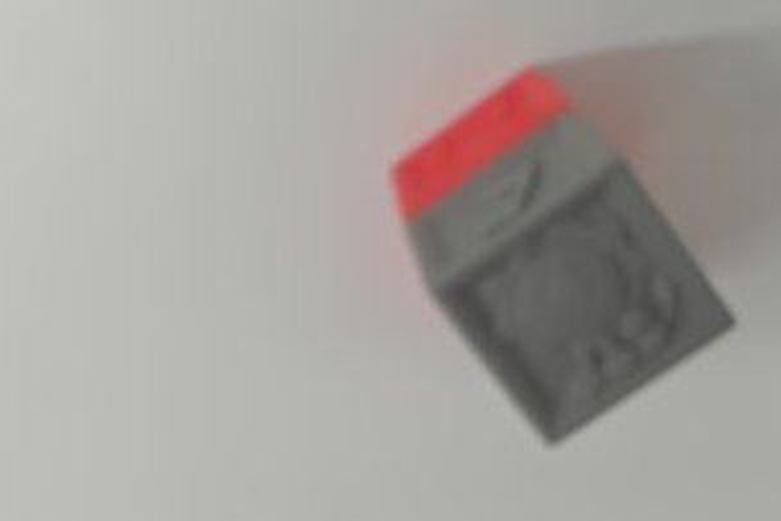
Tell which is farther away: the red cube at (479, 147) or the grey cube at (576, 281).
the red cube
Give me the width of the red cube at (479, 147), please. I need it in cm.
5.3 cm
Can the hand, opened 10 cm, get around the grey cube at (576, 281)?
yes
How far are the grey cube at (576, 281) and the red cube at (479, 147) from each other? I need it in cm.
6.9 cm
